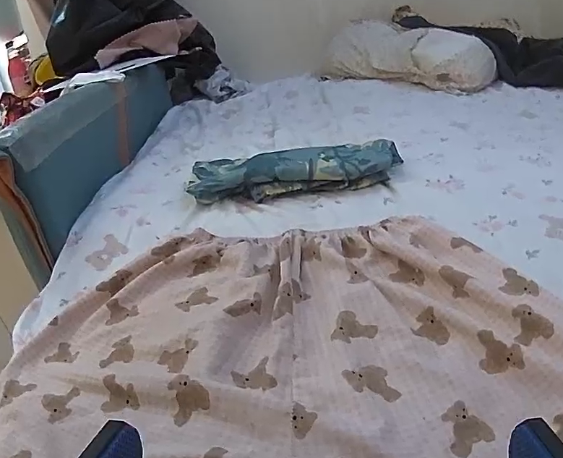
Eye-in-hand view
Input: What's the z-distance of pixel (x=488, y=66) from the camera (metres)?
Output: 1.113 m from the camera.
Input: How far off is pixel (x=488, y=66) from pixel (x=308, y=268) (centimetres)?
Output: I'd say 98.6 cm.
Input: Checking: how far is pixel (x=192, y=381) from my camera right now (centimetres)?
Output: Maybe 33.7 cm.
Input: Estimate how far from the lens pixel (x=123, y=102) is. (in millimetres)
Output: Approximately 939 mm.
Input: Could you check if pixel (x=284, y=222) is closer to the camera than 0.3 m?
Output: no
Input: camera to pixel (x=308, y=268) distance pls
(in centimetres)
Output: I'd estimate 47.7 cm.
